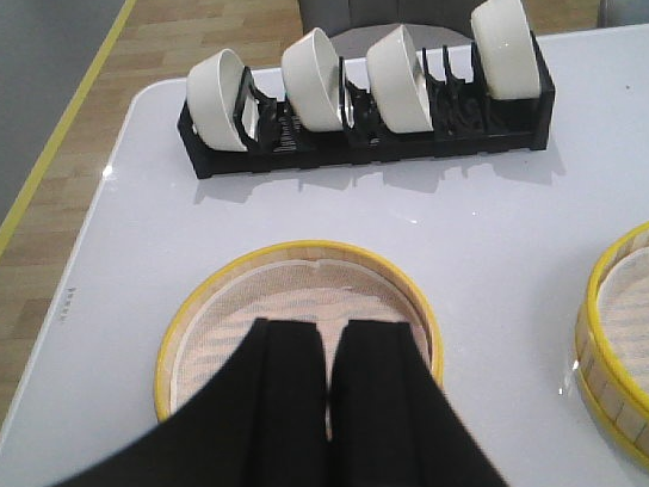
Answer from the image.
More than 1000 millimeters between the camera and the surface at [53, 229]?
Yes.
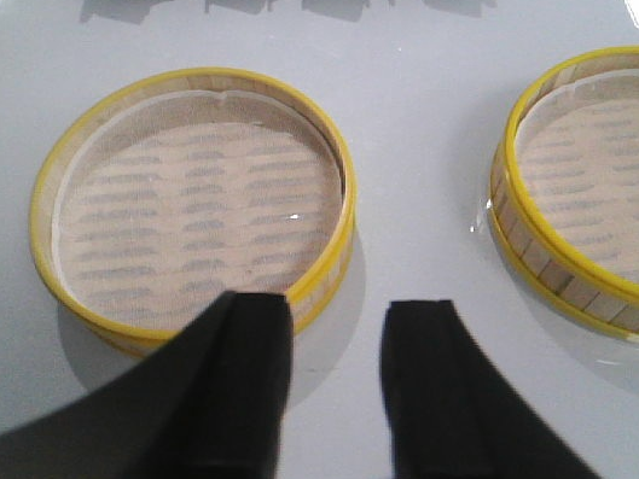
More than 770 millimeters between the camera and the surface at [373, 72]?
No.
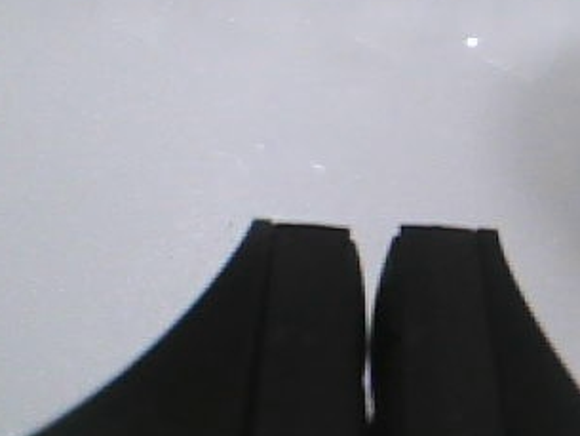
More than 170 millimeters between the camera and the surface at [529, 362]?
No.
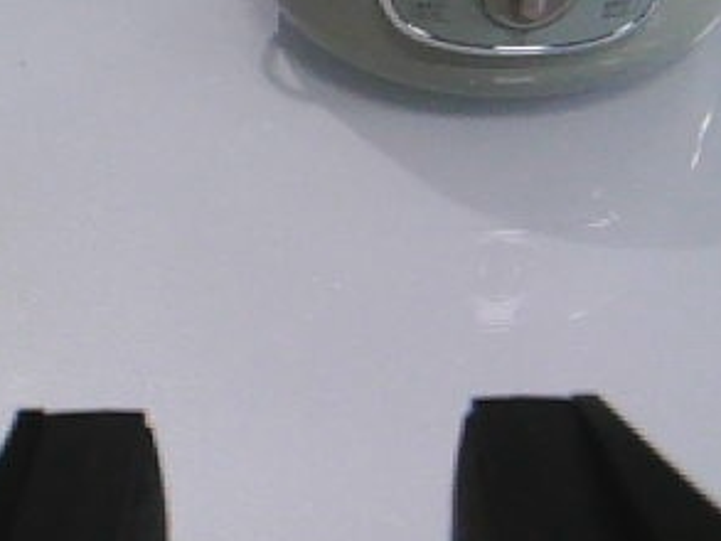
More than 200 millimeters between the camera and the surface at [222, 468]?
Yes.
